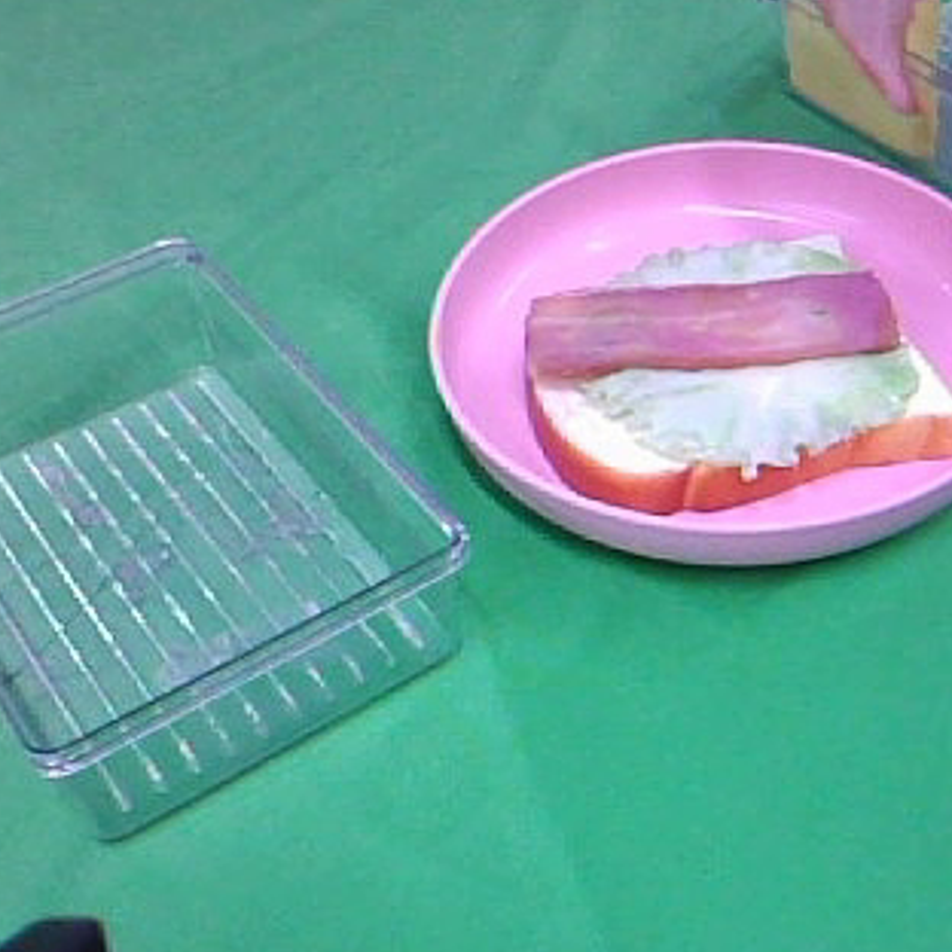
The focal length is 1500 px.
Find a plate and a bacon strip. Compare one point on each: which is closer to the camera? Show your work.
Plate: at (617, 212), depth: about 57.9 cm
Bacon strip: at (764, 321), depth: about 51.3 cm
Compare the depths: 51.3 < 57.9
Closer: bacon strip
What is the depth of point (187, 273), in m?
0.53
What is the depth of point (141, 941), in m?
0.40
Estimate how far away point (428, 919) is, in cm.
40.4
